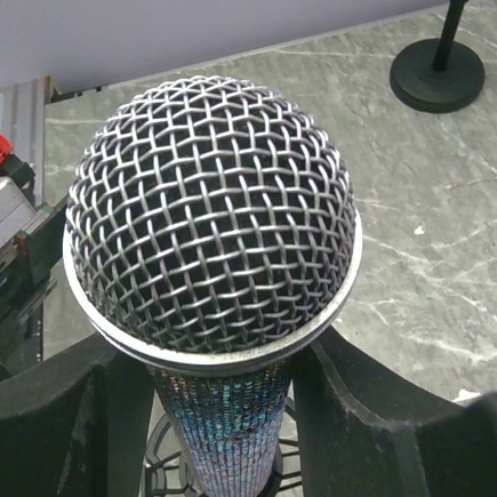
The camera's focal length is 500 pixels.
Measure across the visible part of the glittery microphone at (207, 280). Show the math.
Physical span: about 4.7 cm
Edge pixels: (68, 220), (322, 330)
Span in the image = sqrt((322 - 68)^2 + (330 - 220)^2) = 277 px
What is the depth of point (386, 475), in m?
0.053
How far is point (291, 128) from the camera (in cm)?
8.6
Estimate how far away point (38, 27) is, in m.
0.659
